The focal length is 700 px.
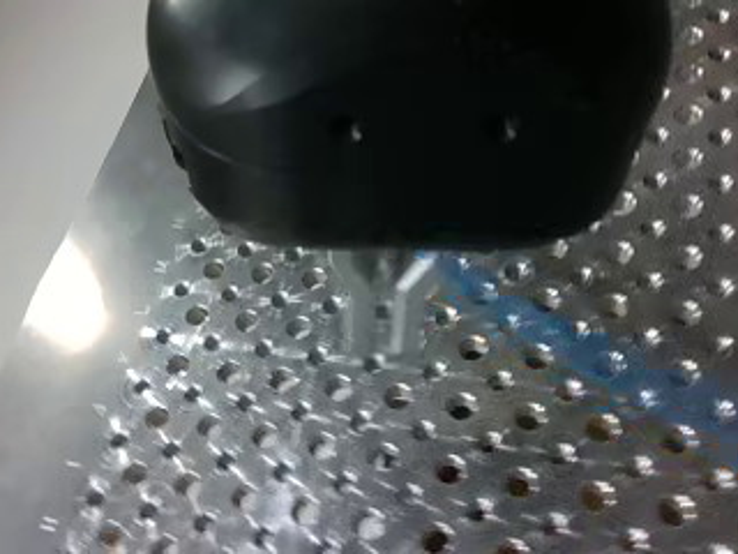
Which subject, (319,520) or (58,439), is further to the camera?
(58,439)

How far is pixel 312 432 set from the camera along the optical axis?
219 millimetres

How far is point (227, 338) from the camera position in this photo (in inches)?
9.62

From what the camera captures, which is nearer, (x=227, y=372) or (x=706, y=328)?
(x=706, y=328)

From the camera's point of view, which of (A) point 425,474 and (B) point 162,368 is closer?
(A) point 425,474

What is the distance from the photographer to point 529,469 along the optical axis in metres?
0.20

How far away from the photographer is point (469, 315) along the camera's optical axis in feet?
0.76

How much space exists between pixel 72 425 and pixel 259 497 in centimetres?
7.5

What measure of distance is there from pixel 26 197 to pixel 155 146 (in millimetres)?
1264

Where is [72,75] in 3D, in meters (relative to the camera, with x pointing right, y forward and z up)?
(-0.666, 1.561, 0.453)

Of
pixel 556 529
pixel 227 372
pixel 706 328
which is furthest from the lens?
pixel 227 372

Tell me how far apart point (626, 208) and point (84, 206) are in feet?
0.70

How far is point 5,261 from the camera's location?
1.34m

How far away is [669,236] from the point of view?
0.765 ft

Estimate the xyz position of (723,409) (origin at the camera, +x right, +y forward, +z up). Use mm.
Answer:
(99, 201, -37)

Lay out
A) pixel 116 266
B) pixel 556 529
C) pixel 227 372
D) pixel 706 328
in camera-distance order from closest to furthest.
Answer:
1. pixel 556 529
2. pixel 706 328
3. pixel 227 372
4. pixel 116 266

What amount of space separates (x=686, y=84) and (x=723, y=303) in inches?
3.64

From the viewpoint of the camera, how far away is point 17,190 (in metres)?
1.42

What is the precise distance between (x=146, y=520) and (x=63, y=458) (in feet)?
0.13

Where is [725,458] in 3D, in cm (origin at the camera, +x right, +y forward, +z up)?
(9.6, 19.4, -4.9)

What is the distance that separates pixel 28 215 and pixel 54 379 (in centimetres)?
127.8

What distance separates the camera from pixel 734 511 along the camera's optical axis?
0.615ft

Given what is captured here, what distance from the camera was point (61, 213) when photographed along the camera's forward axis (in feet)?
4.49
